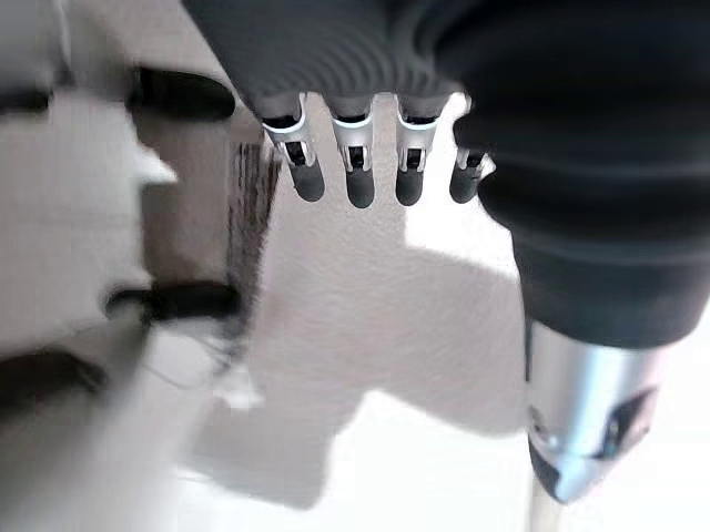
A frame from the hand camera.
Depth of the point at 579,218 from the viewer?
I'd estimate 0.058 meters.
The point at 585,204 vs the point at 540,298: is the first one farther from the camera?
Nope.
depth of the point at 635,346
Looks like 0.072 meters.
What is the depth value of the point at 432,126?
The point at 432,126 sits about 0.139 meters away.
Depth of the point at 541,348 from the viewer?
About 0.086 meters from the camera.
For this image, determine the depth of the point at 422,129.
Depth: 0.141 meters.
